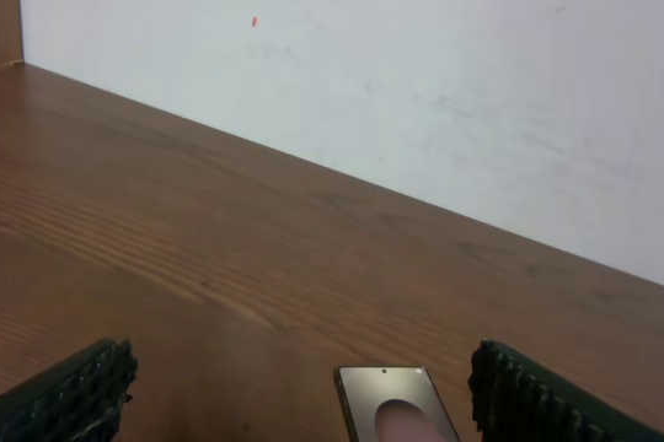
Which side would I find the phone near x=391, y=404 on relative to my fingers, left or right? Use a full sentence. Compared with the jaws, the phone near x=391, y=404 is off to the right.
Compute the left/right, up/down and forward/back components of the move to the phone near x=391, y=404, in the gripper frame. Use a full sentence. The fingertips will meet the phone near x=391, y=404 after a gripper-frame move of 6.2 cm right, 16.7 cm down and 12.4 cm forward.
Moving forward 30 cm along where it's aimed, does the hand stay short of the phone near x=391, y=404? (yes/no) No
